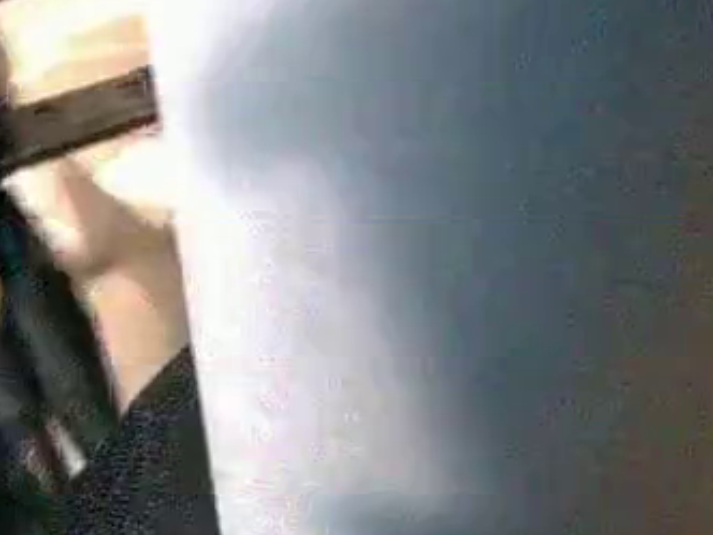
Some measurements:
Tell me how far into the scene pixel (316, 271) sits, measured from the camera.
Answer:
~4.8 cm
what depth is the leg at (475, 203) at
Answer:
~4.3 cm
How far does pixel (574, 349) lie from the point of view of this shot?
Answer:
~4.7 cm
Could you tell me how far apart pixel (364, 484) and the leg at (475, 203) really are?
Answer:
~2.1 cm
